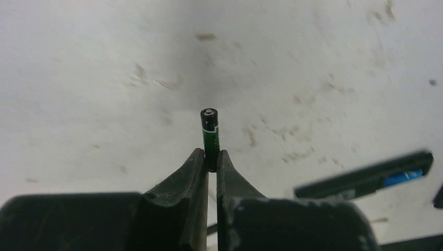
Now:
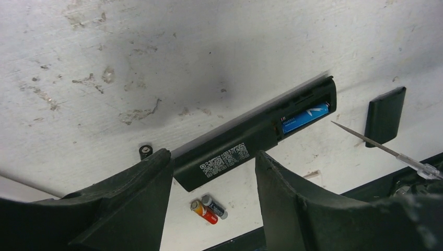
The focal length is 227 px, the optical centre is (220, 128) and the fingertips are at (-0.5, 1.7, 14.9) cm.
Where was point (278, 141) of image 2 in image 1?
[376, 191]
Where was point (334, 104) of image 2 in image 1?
[427, 172]
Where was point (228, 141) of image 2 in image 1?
[344, 185]
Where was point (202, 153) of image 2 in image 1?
[323, 190]
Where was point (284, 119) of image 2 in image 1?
[388, 177]
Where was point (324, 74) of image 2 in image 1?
[424, 148]
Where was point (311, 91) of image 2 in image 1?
[414, 161]
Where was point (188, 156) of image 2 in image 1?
[311, 189]
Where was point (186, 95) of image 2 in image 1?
[329, 149]
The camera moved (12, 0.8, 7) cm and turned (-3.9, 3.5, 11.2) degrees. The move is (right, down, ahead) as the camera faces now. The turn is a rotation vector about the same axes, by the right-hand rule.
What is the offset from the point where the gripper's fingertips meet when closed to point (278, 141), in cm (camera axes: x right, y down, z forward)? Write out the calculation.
Match in image 1: (376, 191)
Lens distortion: small
Corrected for the turn = (376, 191) rotated by (3.9, -3.5, -11.2) degrees = (362, 144)
Parallax in x = 362 - 278 = 84 px
Pixels from centre = 362 - 220 = 142 px
Depth = (focal length · move right - pixels from centre · move ahead) / parallax = (227 · 12 - 142 · 7) / 84 = (2724 - 994) / 84 = 1730 / 84 = 20.6 cm
Right of the camera = (x - centre x) · depth / focal length = (278 - 220) · 20.6 / 227 = 5.3 cm
Down from the camera = (y - centre y) · depth / focal length = (141 - 128) · 20.6 / 227 = 1.2 cm
Offset = (right, down, depth) - fingertips = (5.3, 1.2, 20.6) - (-0.5, 1.7, 14.9) = (5.8, -0.5, 5.7) cm
Is that point where the fingertips would close? no
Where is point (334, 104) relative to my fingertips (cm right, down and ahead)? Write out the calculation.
Match in image 1: (427, 172)
Lens distortion: small
Corrected for the turn = (427, 172) rotated by (3.9, -3.5, -11.2) degrees = (405, 117)
Parallax in x = 405 - 334 = 71 px
Pixels from centre = 405 - 220 = 185 px
Depth = (focal length · move right - pixels from centre · move ahead) / parallax = (227 · 12 - 185 · 7) / 71 = (2724 - 1295) / 71 = 1429 / 71 = 20.1 cm
Right of the camera = (x - centre x) · depth / focal length = (334 - 220) · 20.1 / 227 = 10.1 cm
Down from the camera = (y - centre y) · depth / focal length = (104 - 128) · 20.1 / 227 = -2.1 cm
Offset = (right, down, depth) - fingertips = (10.1, -2.1, 20.1) - (-0.5, 1.7, 14.9) = (10.6, -3.8, 5.2) cm
Is that point where the fingertips would close? no
